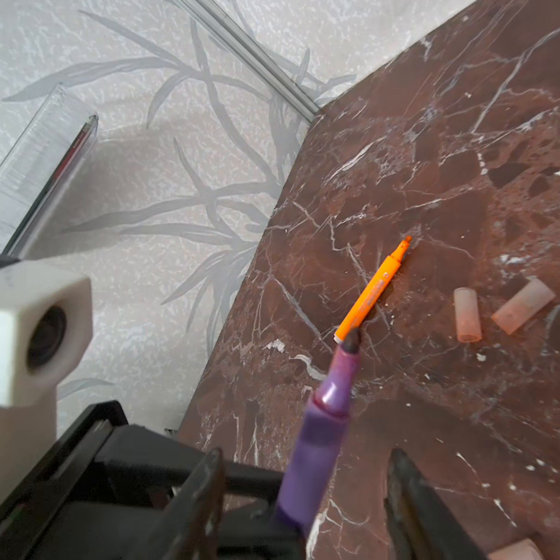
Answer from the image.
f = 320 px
**Question:** Sorting the image centre and the orange pen at (388, 267) by x descending, which comes first, the object or the centre? Format: JSON
**Answer:** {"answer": "the object"}

**Question:** If this picture were projected onto a translucent screen, which side would the orange pen at (388, 267) be on for someone watching from behind it: right or left? Format: JSON
**Answer:** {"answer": "left"}

**Question:** Would the purple pen at (326, 416) need a longer hook than the orange pen at (388, 267) to pull it in to the camera? Format: JSON
**Answer:** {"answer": "no"}

